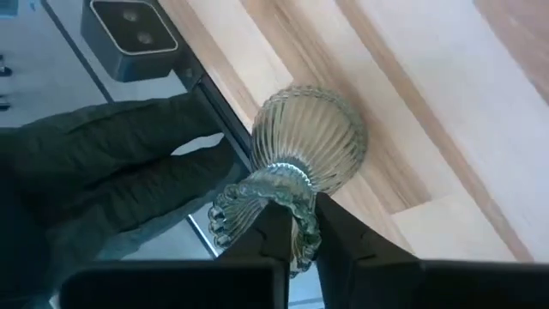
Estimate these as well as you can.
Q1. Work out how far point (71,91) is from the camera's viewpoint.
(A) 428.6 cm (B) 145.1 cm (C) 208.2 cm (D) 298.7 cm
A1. C

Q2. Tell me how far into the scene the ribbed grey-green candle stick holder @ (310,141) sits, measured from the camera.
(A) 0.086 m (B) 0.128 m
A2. B

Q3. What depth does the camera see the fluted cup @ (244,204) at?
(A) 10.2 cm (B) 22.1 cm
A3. A

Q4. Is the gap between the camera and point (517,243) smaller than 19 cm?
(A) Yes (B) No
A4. A

